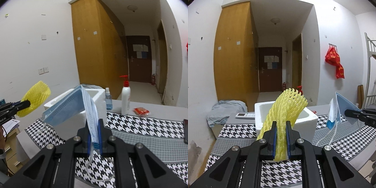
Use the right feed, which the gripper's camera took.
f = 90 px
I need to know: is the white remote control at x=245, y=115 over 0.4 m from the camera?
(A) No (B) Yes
B
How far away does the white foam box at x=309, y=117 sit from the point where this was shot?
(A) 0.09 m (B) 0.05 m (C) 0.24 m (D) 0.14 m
C
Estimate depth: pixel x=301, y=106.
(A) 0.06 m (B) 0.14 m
B
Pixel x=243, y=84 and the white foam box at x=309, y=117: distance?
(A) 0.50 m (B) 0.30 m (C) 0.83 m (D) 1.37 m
D
